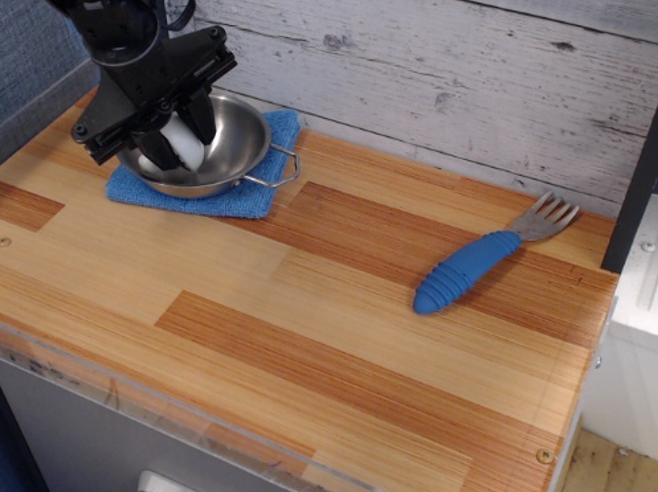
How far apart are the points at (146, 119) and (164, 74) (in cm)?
3.7
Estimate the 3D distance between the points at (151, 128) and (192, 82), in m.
0.04
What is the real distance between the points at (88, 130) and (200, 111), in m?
0.07
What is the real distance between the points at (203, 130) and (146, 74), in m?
0.07
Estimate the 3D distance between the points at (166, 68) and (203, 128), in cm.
6.2
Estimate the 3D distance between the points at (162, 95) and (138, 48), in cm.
4.5
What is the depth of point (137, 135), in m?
0.45
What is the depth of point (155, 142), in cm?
46.4
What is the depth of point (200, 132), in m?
0.49
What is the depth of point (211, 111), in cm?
47.8
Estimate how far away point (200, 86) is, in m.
0.46
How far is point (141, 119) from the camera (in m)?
0.46
